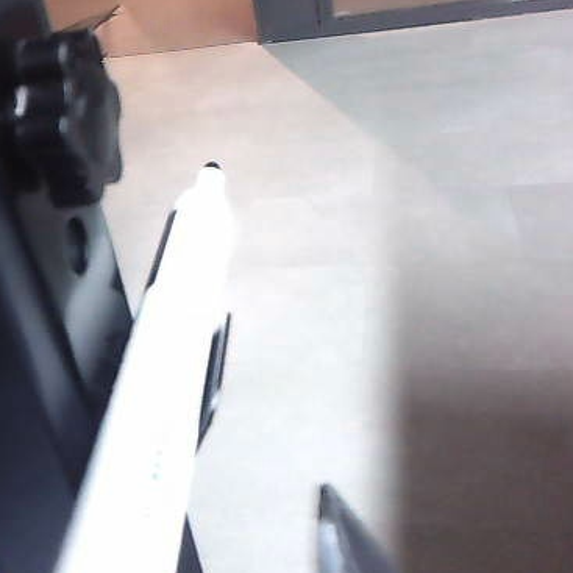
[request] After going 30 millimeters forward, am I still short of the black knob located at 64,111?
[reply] no
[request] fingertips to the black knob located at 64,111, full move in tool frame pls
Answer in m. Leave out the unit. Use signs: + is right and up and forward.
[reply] [-0.007, 0.048, 0.017]
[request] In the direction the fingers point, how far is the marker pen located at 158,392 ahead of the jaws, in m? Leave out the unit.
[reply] 0.013
